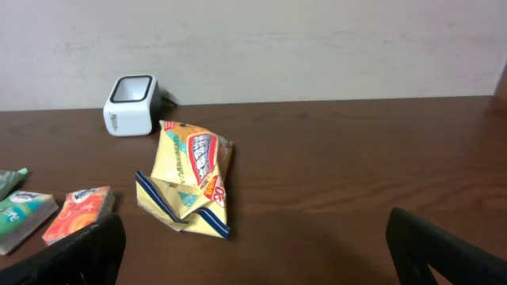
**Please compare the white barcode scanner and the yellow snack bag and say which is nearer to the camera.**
the yellow snack bag

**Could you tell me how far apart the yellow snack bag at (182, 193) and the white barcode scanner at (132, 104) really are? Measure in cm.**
26.7 centimetres

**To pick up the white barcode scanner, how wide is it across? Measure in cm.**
10.4 centimetres

